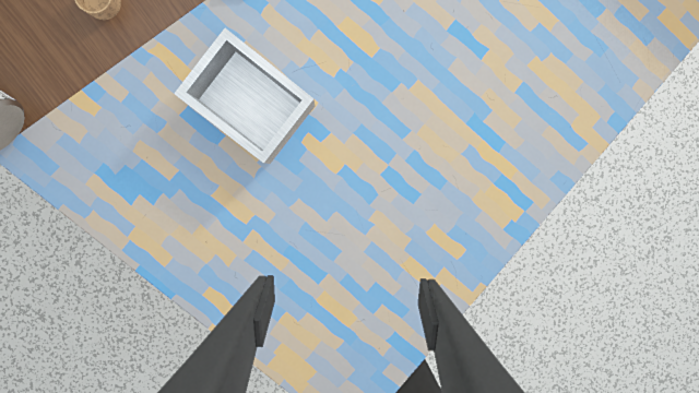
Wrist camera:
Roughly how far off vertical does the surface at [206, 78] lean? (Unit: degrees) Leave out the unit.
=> 1
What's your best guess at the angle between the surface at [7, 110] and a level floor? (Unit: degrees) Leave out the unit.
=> 90
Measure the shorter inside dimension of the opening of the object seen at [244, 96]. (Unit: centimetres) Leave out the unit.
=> 6
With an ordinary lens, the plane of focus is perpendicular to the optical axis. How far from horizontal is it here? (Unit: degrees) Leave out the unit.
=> 5
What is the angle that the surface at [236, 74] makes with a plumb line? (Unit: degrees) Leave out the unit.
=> 90
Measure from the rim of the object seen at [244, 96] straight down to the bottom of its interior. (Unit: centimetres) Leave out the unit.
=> 4
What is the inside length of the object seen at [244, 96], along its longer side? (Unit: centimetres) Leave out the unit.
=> 9
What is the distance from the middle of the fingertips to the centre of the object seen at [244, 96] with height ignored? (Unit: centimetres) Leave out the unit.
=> 14
